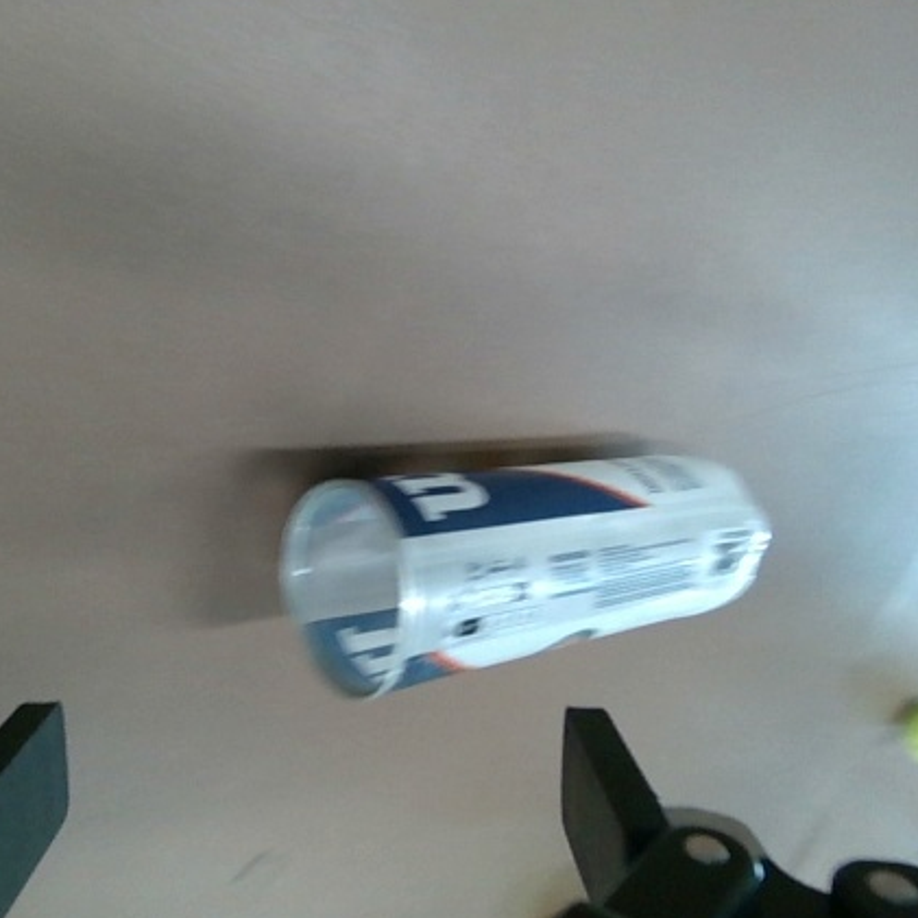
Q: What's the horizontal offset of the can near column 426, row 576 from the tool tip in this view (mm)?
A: About 29mm right.
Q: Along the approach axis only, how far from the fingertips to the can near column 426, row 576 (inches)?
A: It's 4.3in.
